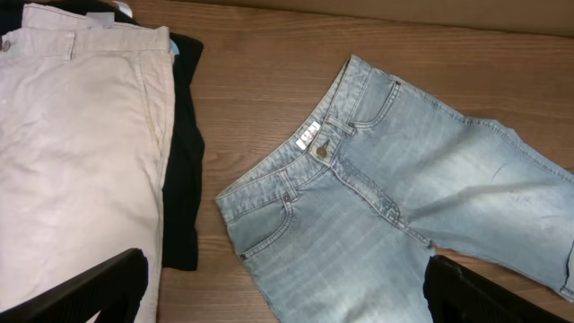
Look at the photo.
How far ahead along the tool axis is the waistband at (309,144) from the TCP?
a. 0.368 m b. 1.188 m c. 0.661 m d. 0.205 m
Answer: a. 0.368 m
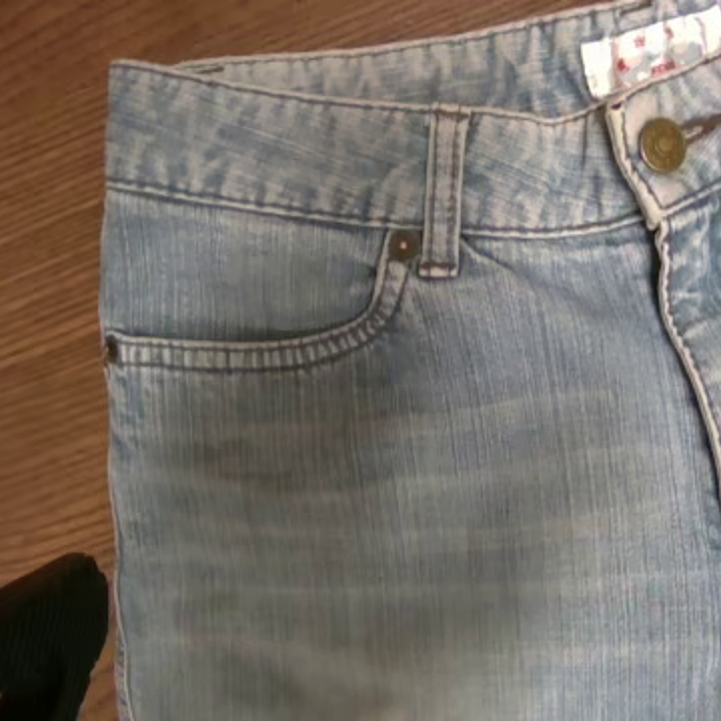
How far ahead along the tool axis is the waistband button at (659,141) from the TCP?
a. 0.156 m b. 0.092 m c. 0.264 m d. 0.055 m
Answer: a. 0.156 m
